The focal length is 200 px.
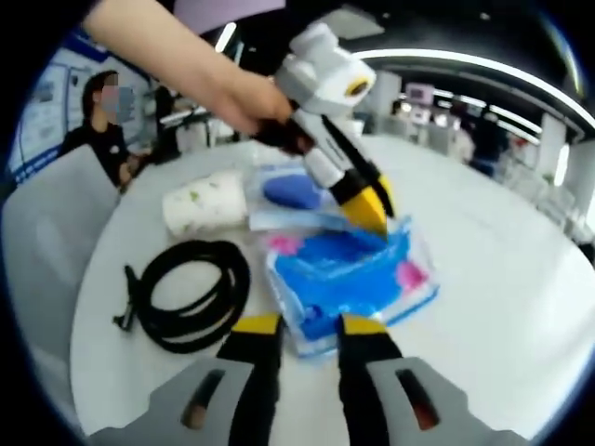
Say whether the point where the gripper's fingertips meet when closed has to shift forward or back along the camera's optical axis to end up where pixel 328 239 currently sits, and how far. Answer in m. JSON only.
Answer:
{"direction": "forward", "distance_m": 0.061}

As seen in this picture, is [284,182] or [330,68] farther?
[284,182]

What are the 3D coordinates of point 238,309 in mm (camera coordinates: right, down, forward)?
(-45, 55, 118)

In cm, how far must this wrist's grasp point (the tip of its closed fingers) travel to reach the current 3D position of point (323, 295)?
1.0

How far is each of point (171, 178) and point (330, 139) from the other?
1.206ft

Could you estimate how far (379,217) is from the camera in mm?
167

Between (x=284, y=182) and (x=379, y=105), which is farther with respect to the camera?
(x=379, y=105)

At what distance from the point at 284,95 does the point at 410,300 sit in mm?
202

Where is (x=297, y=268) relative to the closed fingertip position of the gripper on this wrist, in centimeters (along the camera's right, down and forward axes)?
(-1.8, -2.3, 2.2)

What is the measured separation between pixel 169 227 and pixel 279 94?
15.4 centimetres

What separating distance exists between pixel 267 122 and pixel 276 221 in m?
0.098

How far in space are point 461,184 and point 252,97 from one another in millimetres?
539

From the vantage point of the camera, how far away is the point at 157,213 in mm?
230

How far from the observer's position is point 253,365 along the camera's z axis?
0.201 feet

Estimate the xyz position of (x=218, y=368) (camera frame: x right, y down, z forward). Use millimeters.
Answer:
(-34, 54, 55)

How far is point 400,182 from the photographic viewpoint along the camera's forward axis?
1.152 ft

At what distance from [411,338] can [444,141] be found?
2.519 metres

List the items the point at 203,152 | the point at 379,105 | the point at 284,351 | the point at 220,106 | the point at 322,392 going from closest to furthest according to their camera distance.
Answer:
the point at 322,392, the point at 284,351, the point at 220,106, the point at 203,152, the point at 379,105

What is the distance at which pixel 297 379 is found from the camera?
0.290 feet

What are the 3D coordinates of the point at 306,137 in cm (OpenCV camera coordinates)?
(0.0, -7.9, 16.2)

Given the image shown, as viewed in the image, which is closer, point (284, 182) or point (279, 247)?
point (279, 247)

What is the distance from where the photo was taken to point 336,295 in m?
0.136

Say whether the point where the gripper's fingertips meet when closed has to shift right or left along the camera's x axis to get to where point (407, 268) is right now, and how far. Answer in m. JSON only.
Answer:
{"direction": "right", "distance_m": 0.080}

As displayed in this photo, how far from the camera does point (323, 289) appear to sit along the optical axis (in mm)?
138

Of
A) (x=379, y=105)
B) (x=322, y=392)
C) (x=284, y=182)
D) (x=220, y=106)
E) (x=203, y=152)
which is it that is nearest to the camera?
(x=322, y=392)

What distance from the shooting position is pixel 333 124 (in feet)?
0.560

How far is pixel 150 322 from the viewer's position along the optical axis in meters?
0.093
